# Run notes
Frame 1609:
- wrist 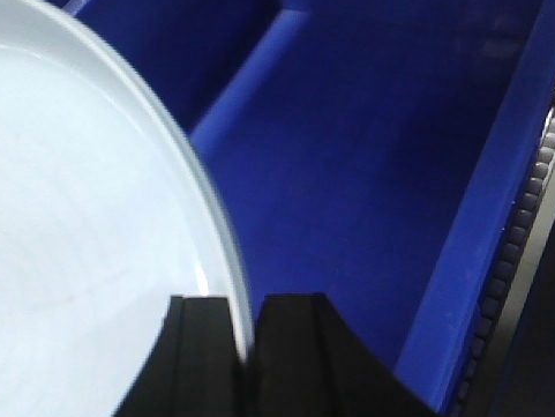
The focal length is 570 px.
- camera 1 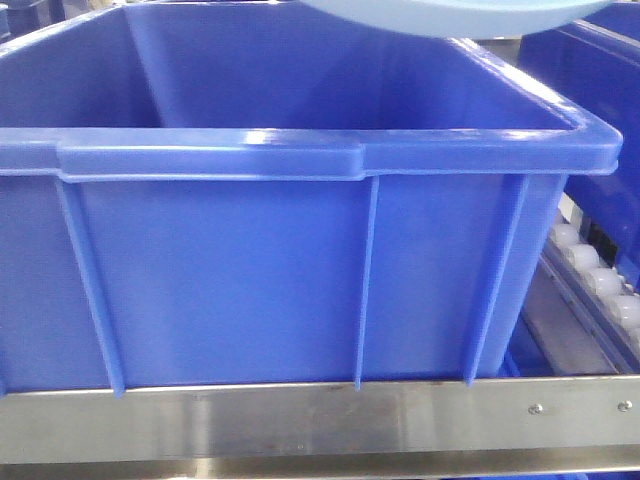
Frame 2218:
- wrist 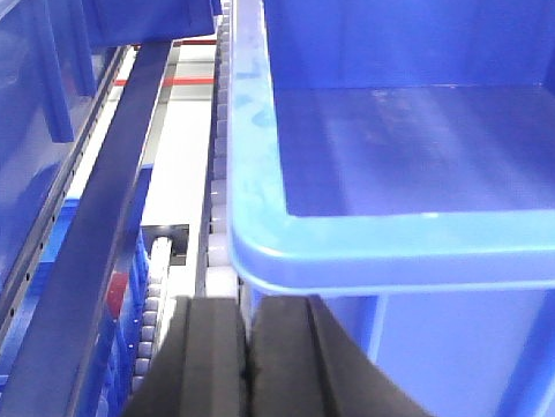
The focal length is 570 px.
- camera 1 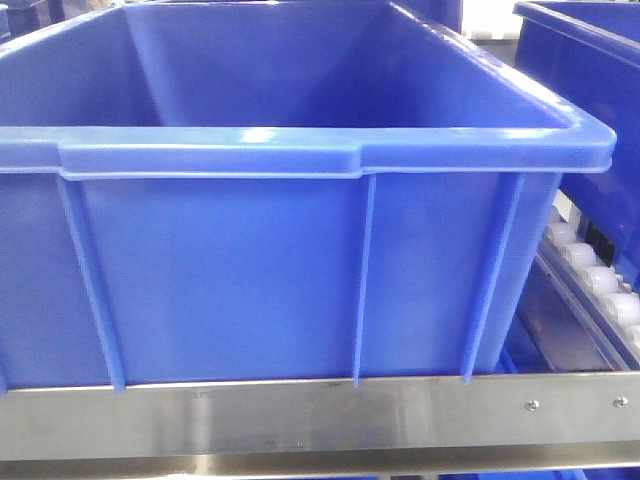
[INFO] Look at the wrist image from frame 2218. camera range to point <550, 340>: 19.7 cm
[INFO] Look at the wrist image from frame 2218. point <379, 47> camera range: 58.0 cm
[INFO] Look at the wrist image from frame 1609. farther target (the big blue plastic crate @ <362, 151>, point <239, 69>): Point <239, 69>
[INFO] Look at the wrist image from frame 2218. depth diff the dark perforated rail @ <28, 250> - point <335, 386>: 32.8 cm
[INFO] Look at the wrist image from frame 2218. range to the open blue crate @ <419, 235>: 15.6 cm
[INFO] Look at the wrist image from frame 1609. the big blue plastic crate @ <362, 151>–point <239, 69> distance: 18.8 cm
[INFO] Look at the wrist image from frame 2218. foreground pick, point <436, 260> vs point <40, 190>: Point <436, 260>
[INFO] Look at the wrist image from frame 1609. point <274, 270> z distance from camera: 45.8 cm
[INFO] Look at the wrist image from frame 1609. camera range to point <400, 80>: 54.0 cm
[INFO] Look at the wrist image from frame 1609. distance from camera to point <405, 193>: 47.0 cm
